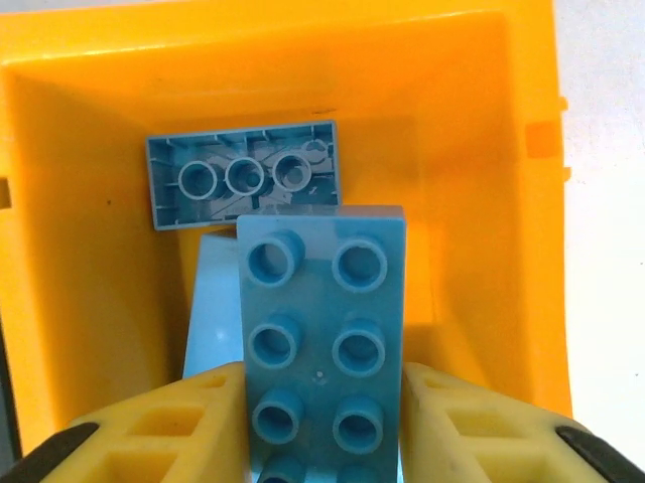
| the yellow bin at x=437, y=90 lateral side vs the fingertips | right |
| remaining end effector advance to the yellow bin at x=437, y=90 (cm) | 5.9 |
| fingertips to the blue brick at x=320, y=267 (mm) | 37 |
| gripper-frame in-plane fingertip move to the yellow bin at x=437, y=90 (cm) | 3.4 to the right / 6.0 up |
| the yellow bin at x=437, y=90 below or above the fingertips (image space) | above |
